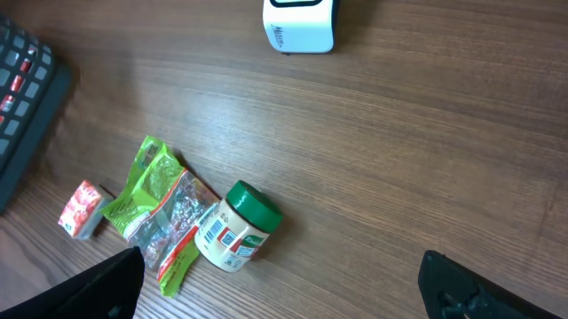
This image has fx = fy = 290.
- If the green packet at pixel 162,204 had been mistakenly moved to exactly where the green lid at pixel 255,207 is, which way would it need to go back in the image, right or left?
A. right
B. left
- B. left
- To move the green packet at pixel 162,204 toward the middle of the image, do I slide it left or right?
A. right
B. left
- A. right
